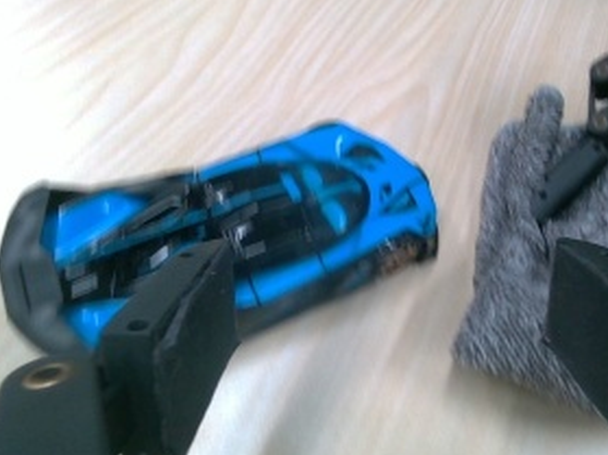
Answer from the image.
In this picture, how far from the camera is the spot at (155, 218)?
0.161 m
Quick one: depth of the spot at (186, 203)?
0.165 m
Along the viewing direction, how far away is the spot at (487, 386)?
0.162 m
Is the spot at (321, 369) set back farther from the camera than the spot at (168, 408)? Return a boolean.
True
